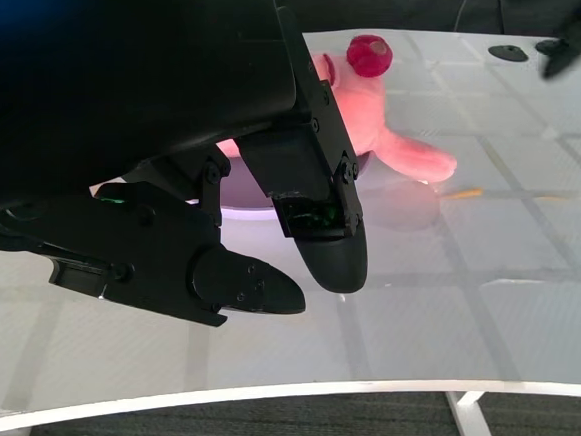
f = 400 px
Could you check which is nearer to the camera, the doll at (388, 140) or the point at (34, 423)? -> The point at (34, 423)
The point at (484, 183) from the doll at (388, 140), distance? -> 4.5 inches
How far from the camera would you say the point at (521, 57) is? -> 23.2 inches
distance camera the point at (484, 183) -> 14.1 inches
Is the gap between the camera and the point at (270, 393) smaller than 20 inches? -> Yes
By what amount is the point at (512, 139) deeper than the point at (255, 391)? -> 7.9 inches
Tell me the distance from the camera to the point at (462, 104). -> 18.3 inches
